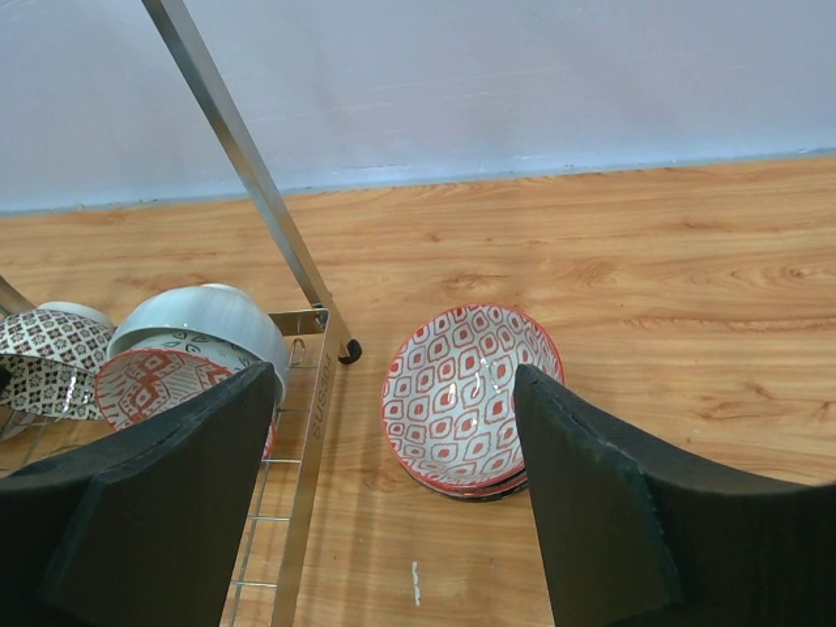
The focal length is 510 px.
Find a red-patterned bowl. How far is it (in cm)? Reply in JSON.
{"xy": [470, 392], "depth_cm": 35.7}
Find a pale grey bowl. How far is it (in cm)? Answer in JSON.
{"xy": [209, 314], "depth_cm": 31.3}
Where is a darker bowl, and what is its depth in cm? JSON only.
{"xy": [490, 493], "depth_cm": 28.5}
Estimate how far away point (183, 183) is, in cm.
66.9
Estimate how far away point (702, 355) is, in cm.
38.9
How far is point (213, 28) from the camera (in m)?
0.502
